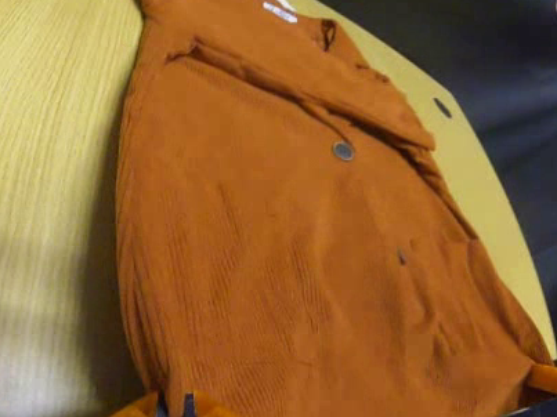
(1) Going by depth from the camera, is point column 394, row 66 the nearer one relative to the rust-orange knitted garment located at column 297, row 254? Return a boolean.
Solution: False
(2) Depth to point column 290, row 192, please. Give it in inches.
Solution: 11.9 inches.
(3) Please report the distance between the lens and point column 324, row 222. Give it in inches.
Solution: 12.1 inches.
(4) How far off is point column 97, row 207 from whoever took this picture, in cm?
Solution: 21.9 centimetres.
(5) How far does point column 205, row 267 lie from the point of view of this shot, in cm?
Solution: 22.3 centimetres.
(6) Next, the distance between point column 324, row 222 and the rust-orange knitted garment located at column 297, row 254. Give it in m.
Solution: 0.048 metres.
